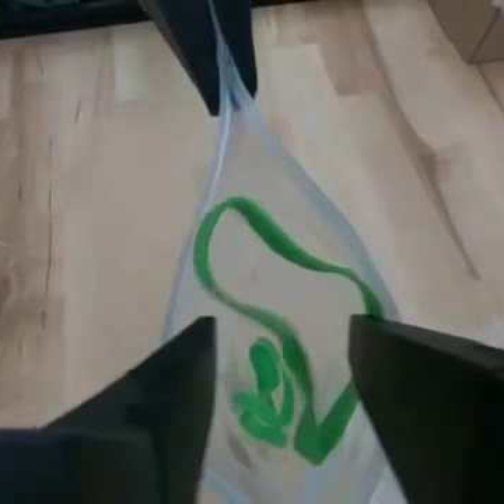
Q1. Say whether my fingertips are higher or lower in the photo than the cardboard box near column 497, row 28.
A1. Lower.

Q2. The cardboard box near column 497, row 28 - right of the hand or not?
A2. Yes.

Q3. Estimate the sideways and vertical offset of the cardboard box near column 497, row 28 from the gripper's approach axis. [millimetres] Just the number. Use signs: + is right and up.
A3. 194, 99

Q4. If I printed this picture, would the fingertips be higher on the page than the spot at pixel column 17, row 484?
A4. Yes.

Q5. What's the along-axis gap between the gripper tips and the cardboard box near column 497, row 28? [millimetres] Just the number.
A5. 304

